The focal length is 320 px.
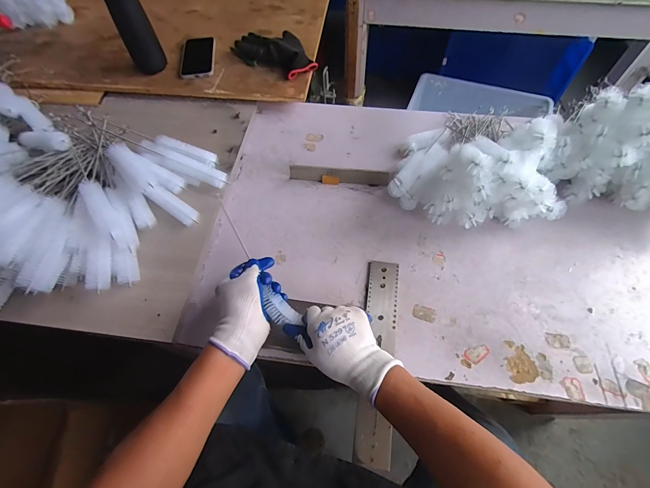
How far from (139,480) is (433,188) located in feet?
1.84

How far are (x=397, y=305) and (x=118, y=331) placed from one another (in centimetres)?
44.6

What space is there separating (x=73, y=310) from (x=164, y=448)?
33.2 centimetres

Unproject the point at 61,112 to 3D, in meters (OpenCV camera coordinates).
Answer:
(-0.614, -0.307, 0.737)

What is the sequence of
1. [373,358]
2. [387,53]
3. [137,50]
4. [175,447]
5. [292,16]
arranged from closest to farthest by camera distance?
[175,447]
[373,358]
[137,50]
[292,16]
[387,53]

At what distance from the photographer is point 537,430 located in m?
1.00

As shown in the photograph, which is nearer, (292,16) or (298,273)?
(298,273)

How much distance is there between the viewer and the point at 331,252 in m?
0.57

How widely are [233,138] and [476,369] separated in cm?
64.0

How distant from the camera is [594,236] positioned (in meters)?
0.58

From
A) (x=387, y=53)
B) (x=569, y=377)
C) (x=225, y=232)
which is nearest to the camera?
(x=569, y=377)

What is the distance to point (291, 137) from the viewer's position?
2.381ft

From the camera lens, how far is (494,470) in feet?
0.94

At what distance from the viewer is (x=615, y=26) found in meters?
1.10

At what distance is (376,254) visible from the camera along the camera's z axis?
1.864ft

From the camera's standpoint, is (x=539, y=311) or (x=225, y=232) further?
(x=225, y=232)

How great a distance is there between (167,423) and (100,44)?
37.36 inches

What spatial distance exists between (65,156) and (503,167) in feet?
2.46

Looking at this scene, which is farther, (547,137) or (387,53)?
(387,53)

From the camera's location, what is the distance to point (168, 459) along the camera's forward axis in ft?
1.12

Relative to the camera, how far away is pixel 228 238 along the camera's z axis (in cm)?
61.7

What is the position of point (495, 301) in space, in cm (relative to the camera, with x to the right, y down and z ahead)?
(28.4, 9.5, 52.5)

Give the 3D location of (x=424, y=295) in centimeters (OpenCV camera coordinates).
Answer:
(16.6, 8.6, 53.0)
